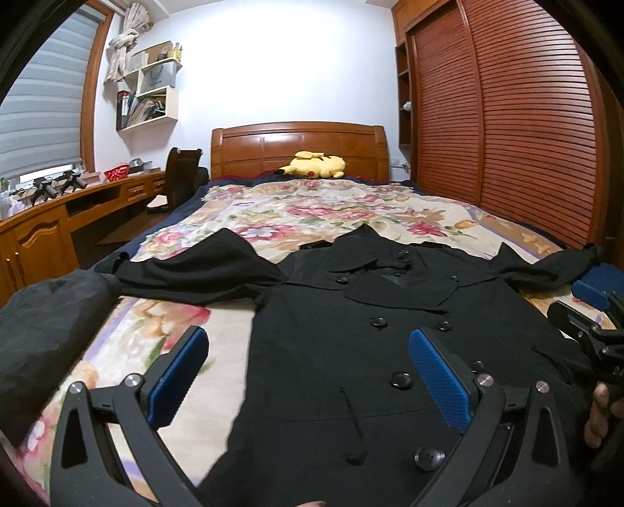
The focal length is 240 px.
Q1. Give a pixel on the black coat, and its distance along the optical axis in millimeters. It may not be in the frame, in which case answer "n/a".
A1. (351, 343), 273 mm

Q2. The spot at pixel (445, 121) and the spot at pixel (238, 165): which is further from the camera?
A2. the spot at pixel (238, 165)

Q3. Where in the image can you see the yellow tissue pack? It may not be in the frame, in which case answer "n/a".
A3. n/a

